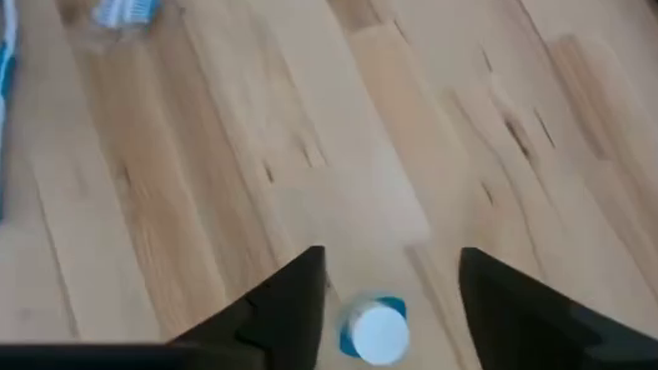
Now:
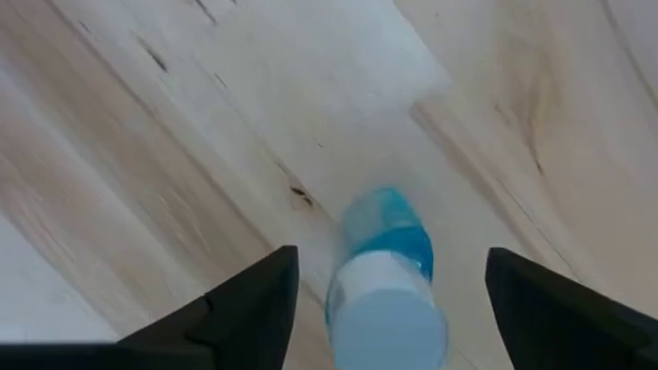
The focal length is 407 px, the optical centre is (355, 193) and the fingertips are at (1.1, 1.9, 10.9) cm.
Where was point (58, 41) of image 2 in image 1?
[216, 147]
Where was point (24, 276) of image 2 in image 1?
[120, 276]
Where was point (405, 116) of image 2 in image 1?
[400, 252]
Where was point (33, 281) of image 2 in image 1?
[124, 282]
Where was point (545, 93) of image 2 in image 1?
[489, 247]
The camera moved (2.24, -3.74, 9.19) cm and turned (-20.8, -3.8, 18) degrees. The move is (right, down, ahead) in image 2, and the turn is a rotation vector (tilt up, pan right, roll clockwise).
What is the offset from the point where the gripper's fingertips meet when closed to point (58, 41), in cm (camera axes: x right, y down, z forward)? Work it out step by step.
Same point in image 1: (216, 147)
Lens distortion: small
Without the rotation = (216, 147) rotated by (20.8, 3.8, -18) degrees = (202, 36)
Parallax in x = 202 - 58 = 144 px
Pixels from centre = 202 - 355 = -153 px
Depth = (focal length * move right - pixels from centre * move ahead) / parallax = (407 * 2.24 - (-153) * 9.19) / 144 = (911.68 - (-1406.07)) / 144 = 2317.75 / 144 = 16.1 cm
Right of the camera: about -11.9 cm
Down from the camera: about -6.1 cm
From the fingertips = (right, down, depth) - fingertips = (-11.9, -6.1, 16.1) - (1.1, 1.9, 10.9) = (-13.0, -8.0, 5.2) cm
Would the fingertips close on that exact spot? no
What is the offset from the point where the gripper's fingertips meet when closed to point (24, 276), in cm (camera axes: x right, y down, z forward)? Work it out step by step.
Same point in image 1: (120, 276)
Lens distortion: small
Without the rotation = (120, 276) rotated by (20.8, 3.8, -18) degrees = (174, 189)
Parallax in x = 174 - 24 = 150 px
Pixels from centre = 174 - 355 = -181 px
Depth = (focal length * move right - pixels from centre * move ahead) / parallax = (407 * 2.24 - (-181) * 9.19) / 150 = (911.68 - (-1663.39)) / 150 = 2575.07 / 150 = 17.2 cm
Right of the camera: about -14.2 cm
Down from the camera: about 3.5 cm
From the fingertips = (right, down, depth) - fingertips = (-14.2, 3.5, 17.2) - (1.1, 1.9, 10.9) = (-15.3, 1.6, 6.3) cm
Would the fingertips close on that exact spot? no
